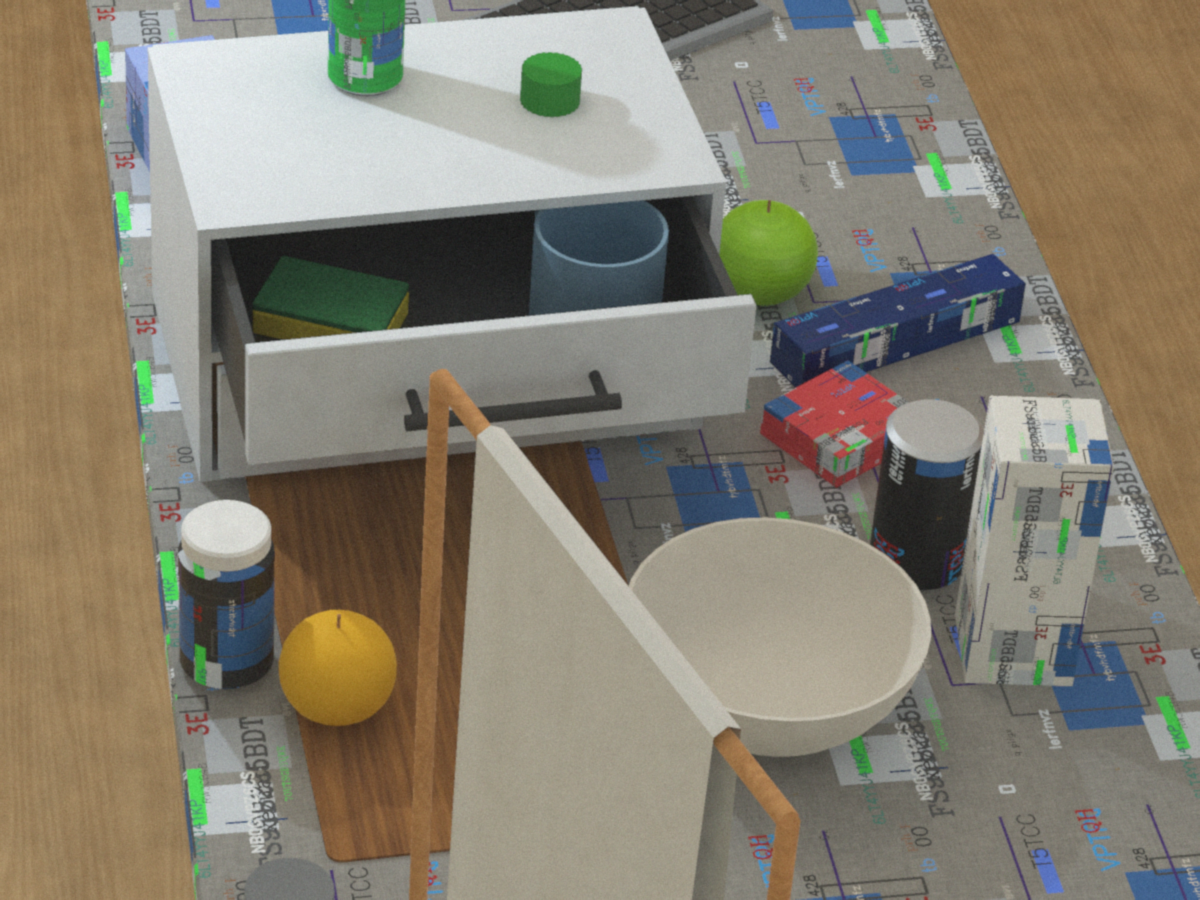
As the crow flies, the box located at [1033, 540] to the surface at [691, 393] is 0.25 m.
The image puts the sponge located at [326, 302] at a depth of 2.51 m.
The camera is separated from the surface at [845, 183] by 2.91 m.
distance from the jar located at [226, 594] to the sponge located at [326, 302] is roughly 0.25 m
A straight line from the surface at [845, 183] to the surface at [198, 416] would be 0.62 m long.
